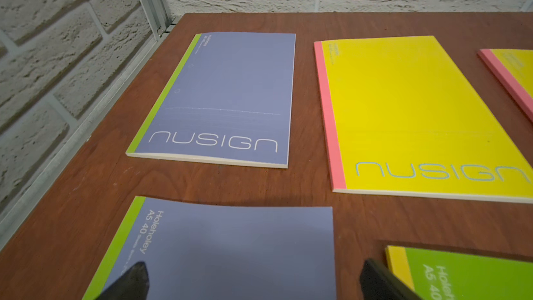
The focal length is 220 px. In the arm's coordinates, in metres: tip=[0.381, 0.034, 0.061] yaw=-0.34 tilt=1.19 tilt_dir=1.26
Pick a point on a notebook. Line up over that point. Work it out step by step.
Notebook: pixel (238, 263)
Going straight down, the gripper lands at: (265, 287)
Offset right in the picture ≈ -0.017 m
Offset up in the picture ≈ 0.013 m
Picture right, in the arm's axes = (cos(yaw), sin(yaw)) = (cos(-0.34), sin(-0.34)) = (0.943, -0.333)
Picture up, in the arm's axes = (-sin(yaw), cos(yaw)) = (0.333, 0.943)
Move = offset right · picture right + offset up · picture up = -0.017 · (0.943, -0.333) + 0.013 · (0.333, 0.943) = (-0.012, 0.018) m
Target = tip + move = (0.381, 0.034) + (-0.012, 0.018) = (0.369, 0.052) m
Length of the move = √((-0.012)² + 0.018²) = 0.022 m
Lined up before moving (within 0.02 m)? 0.022 ≥ 0.02, so no
